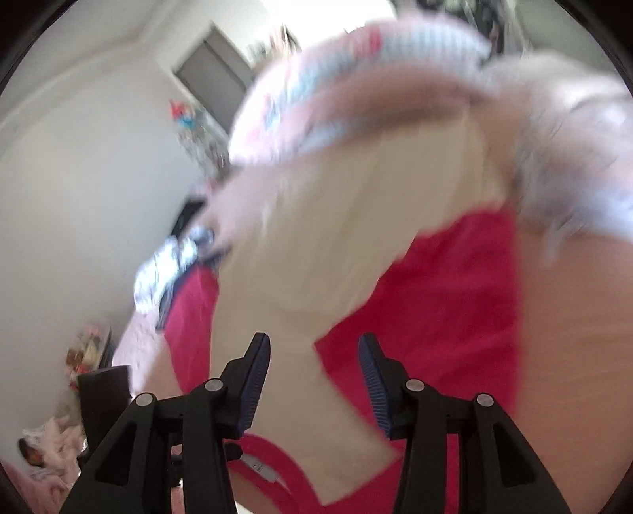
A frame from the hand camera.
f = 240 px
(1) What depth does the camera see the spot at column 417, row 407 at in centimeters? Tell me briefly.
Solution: Somewhere near 6.5 centimetres.
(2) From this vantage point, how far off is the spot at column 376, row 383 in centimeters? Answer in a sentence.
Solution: It's roughly 8.5 centimetres from the lens.
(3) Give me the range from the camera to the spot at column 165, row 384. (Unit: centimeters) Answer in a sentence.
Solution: It's 37.4 centimetres away.
